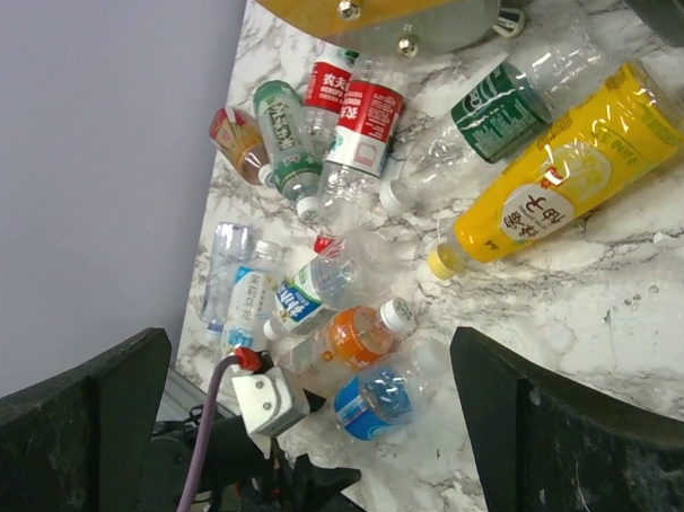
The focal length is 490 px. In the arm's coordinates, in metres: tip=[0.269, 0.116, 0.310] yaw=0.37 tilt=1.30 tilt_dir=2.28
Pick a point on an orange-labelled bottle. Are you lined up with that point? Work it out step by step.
Orange-labelled bottle: at (344, 338)
Spot straight below the gripper: (643, 372)
Offset right in the image ≈ -0.236 m
Offset up in the image ≈ 0.043 m
Image right, in the arm's axes = (cos(yaw), sin(yaw)) = (cos(0.37), sin(0.37)) = (0.932, 0.362)
Image up, in the arm's axes = (-sin(yaw), cos(yaw)) = (-0.362, 0.932)
Move = offset right × image right + offset up × image up = -0.236 × (0.932, 0.362) + 0.043 × (-0.362, 0.932) = (-0.236, -0.045) m
Target = tip + move = (0.269, 0.116) + (-0.236, -0.045) = (0.033, 0.071) m
Distance to move = √((-0.236)² + (-0.045)²) = 0.240 m
Lined up (within 0.02 m)? 0.240 ≥ 0.02, so no
